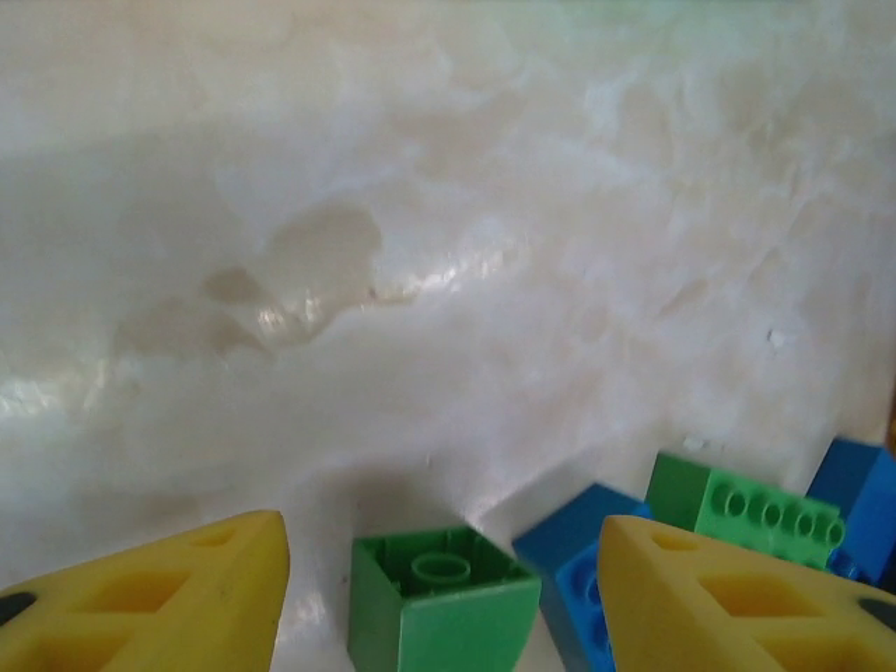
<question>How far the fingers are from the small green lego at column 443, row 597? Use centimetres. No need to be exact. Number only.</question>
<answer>2</answer>
